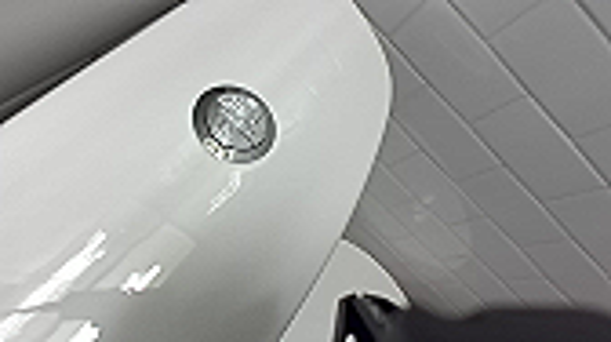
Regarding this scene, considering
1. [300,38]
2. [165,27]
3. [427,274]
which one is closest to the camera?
[165,27]

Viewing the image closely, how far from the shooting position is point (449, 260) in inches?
24.54

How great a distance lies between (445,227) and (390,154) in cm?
17.1

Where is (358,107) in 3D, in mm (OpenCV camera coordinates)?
(50, -63, 284)

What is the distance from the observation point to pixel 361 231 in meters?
0.710

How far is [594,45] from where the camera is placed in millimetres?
304

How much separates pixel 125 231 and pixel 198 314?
59 millimetres

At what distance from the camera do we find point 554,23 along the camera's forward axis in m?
0.309

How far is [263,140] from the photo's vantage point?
0.737ft

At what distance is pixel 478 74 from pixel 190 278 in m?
0.373

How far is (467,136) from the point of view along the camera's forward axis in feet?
1.414

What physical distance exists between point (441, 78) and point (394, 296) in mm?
476

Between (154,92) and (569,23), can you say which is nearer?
(154,92)

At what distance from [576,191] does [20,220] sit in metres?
0.539

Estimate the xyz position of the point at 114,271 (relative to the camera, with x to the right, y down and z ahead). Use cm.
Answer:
(-9.3, 4.5, 16.2)

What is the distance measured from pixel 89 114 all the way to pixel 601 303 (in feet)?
2.319

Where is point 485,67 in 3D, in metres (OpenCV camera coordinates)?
(0.207, -0.127, 0.364)

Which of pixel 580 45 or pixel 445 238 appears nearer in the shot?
pixel 580 45

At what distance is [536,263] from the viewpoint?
51.7cm

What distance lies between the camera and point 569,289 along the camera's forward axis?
1.699 feet

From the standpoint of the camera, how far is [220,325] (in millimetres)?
178

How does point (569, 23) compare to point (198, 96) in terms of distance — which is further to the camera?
point (569, 23)

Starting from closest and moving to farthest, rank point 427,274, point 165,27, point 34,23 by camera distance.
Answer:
1. point 34,23
2. point 165,27
3. point 427,274
